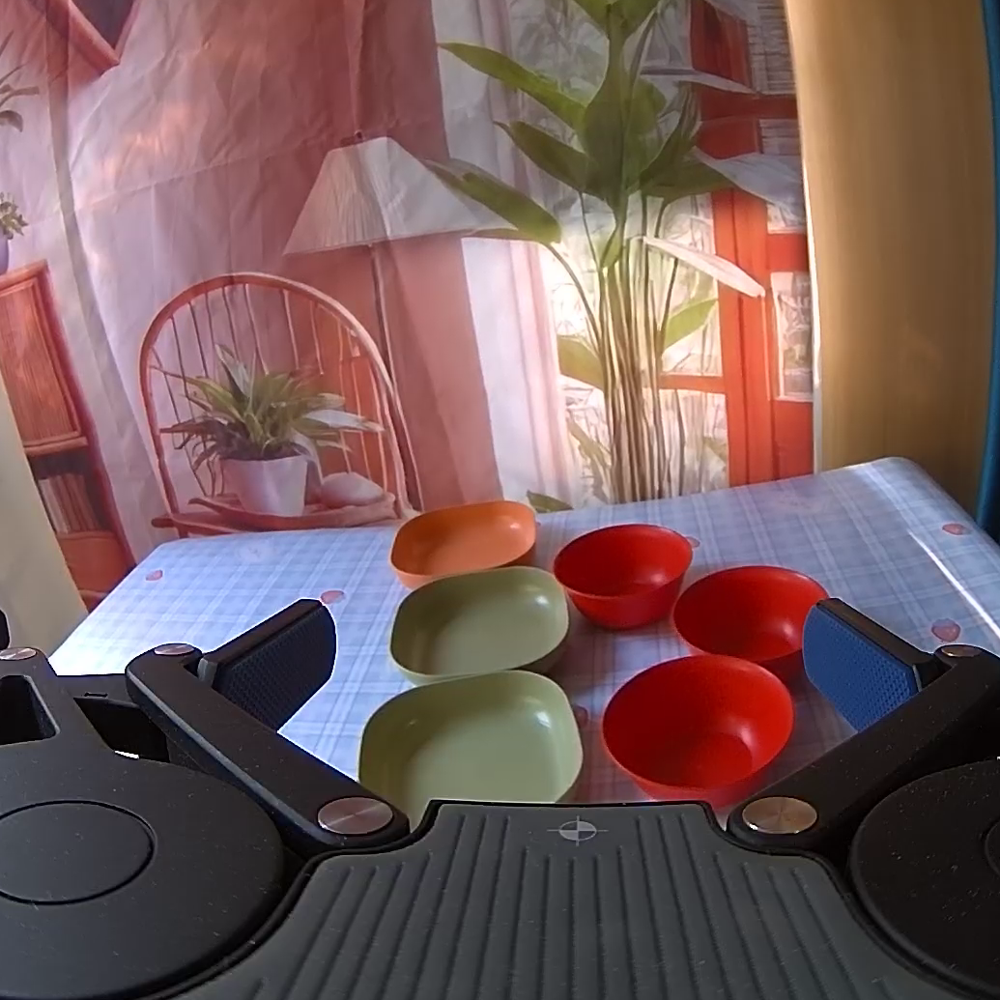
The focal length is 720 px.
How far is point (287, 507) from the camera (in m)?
0.979
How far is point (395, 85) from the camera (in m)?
0.763
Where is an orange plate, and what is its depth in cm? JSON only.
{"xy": [493, 533], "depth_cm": 76.6}
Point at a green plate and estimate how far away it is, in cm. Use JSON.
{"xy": [476, 738], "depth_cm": 47.0}
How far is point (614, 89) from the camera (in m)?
0.742
